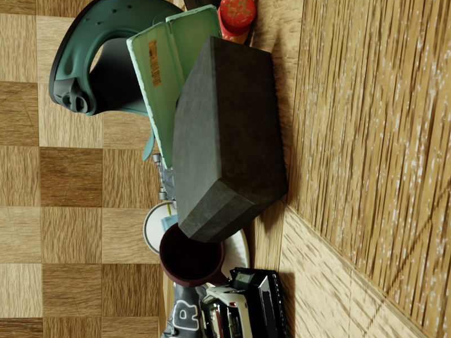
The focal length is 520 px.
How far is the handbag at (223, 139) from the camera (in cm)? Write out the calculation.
Edge pixels: (210, 37), (234, 234)
Real size ~ 23.7 cm
Size in pixels = sqrt((234 - 210)**2 + (234 - 37)**2) = 198 px
Depth = focal length * real size / size in pixels = 520 * 23.7 / 198 = 62.2 cm
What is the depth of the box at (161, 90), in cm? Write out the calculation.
Edge pixels: (204, 5), (147, 155)
Real size ~ 21.3 cm
Size in pixels = sqrt((204 - 147)**2 + (155 - 5)**2) = 160 px
Depth = focal length * real size / size in pixels = 520 * 21.3 / 160 = 69.2 cm
